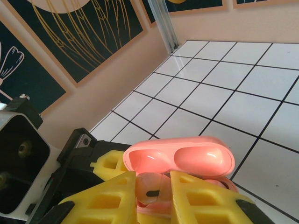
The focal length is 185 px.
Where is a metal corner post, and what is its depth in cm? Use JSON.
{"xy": [165, 26], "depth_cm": 70.6}
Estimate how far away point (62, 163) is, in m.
0.145
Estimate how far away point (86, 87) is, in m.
0.601
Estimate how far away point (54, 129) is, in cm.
57.1
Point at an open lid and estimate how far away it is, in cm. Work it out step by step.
Pixel: (180, 158)
Edges: (123, 157), (233, 157)
Apparent size = 233 − 123 = 110 px
Actual size ≈ 5.8 cm
Depth = focal length × actual size / apparent size = 185 × 5.8 / 110 = 9.8 cm
